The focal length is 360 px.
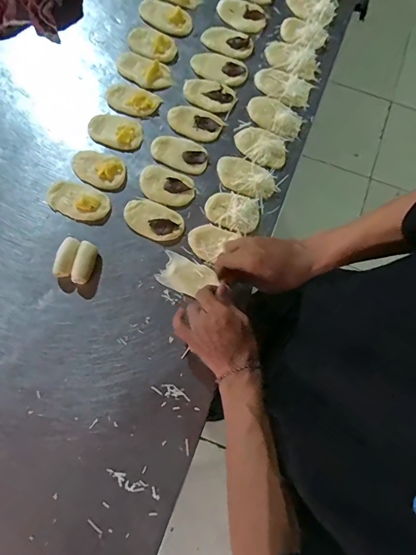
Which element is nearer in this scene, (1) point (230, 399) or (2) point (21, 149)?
(1) point (230, 399)

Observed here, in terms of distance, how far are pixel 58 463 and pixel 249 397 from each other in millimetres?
281

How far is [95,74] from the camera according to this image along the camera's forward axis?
61.7 cm

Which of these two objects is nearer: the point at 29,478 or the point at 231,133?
the point at 29,478

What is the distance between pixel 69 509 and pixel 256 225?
1.563 ft

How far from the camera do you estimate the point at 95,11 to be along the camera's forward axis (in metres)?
0.637

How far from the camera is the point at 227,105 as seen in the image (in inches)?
23.91

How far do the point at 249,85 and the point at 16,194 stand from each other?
439mm

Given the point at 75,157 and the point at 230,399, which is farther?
the point at 75,157

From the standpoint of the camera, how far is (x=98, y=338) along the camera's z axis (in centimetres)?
52.7

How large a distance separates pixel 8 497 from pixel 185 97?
660 mm

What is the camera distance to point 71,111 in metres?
0.592

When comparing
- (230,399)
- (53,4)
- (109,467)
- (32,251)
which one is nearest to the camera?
(230,399)

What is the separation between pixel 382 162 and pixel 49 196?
147.3 cm

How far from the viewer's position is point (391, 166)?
157.4 cm

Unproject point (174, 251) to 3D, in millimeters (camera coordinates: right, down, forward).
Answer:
(-53, -42, 558)

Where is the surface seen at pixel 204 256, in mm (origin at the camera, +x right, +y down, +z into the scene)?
(-7, -33, 557)

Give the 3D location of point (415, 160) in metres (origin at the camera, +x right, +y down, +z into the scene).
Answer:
(0.876, -0.500, 1.596)

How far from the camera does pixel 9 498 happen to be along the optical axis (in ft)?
1.526

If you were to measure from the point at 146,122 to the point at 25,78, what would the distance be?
0.238m

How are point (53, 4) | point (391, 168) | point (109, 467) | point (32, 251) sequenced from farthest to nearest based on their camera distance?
point (391, 168), point (53, 4), point (32, 251), point (109, 467)

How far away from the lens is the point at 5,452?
0.475 meters

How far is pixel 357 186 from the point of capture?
5.357ft
